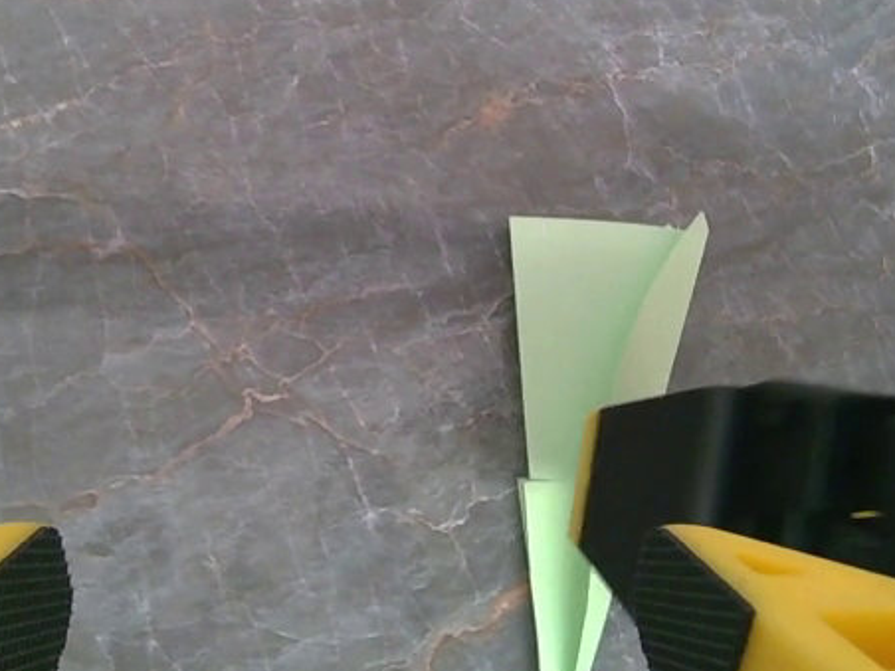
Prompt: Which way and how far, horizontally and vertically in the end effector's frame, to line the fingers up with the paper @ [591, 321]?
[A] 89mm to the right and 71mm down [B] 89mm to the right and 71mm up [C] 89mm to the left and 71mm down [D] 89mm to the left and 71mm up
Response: A

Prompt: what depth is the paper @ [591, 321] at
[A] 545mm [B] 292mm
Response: B

